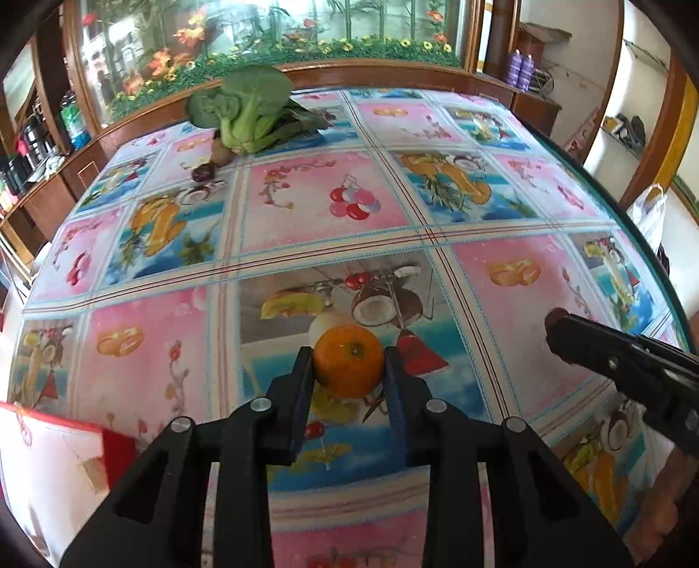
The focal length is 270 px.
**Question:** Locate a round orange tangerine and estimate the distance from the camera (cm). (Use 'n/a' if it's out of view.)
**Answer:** column 349, row 366, 10.6 cm

